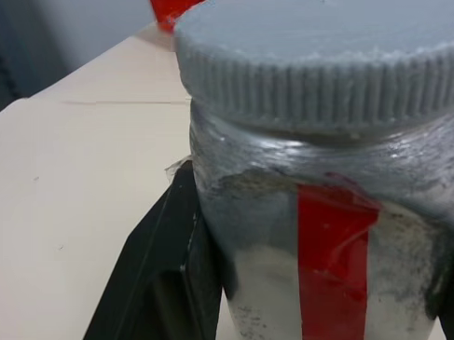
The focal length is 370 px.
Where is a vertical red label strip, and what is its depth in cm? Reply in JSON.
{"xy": [334, 217], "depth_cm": 5.6}
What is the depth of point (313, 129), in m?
0.05
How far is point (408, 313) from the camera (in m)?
0.07
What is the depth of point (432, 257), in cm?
6.0
